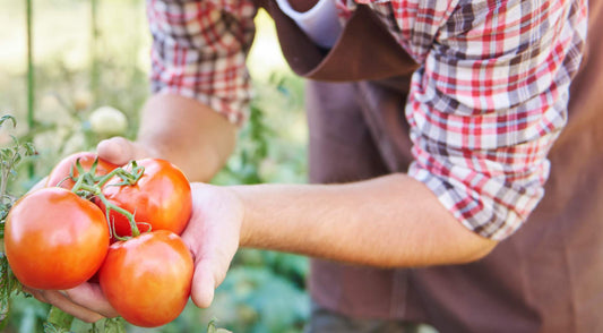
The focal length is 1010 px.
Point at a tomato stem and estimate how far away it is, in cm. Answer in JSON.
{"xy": [96, 191], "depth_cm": 75.5}
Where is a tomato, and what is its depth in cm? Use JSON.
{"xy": [54, 239], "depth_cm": 72.3}
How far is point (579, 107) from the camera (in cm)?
103.1
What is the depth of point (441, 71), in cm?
88.9
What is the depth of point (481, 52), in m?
0.861
